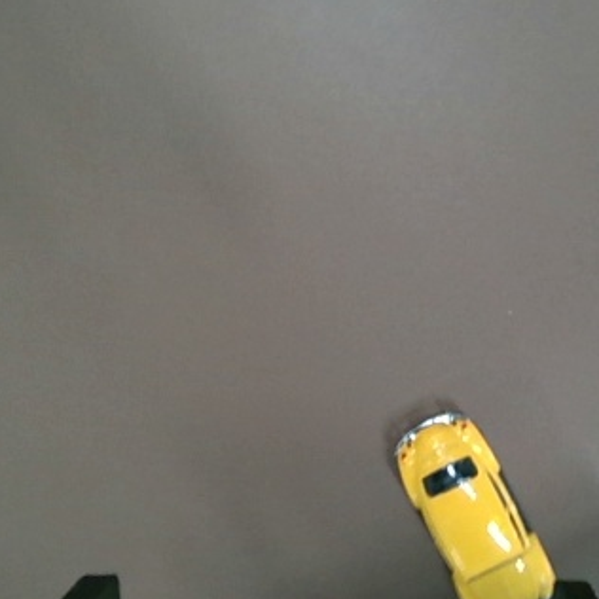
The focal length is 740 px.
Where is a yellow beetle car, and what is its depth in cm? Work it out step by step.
Position in the image: (452, 476)
Endpoints: (432, 537), (512, 497)
Size in the image = √((512 - 432)² + (537 - 497)²) = 89 px
Real size ≈ 4.1 cm
Depth = focal length × real size / size in the image = 740 × 4.1 / 89 = 34.1 cm
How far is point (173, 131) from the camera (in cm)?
34.6
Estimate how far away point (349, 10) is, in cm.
34.1
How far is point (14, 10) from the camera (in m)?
0.339
